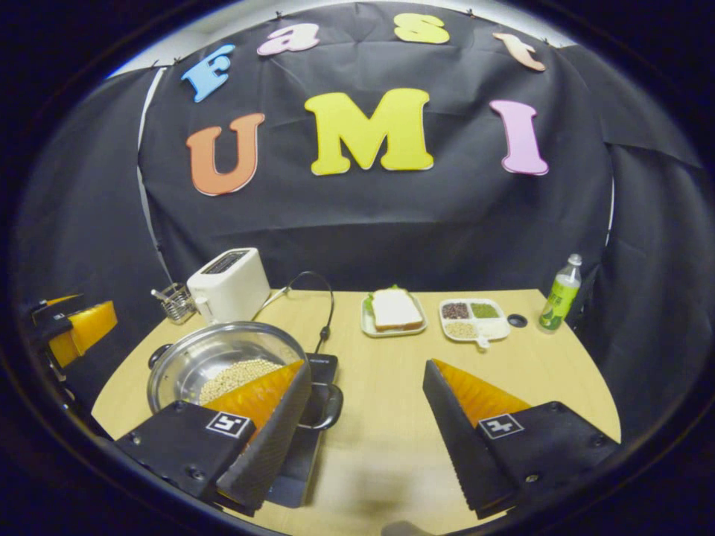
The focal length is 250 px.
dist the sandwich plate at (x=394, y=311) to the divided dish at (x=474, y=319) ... 19.1 cm
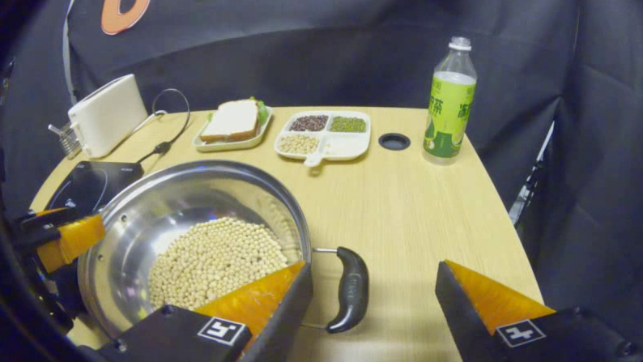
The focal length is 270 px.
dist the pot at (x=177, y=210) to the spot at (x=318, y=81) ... 51.1 cm
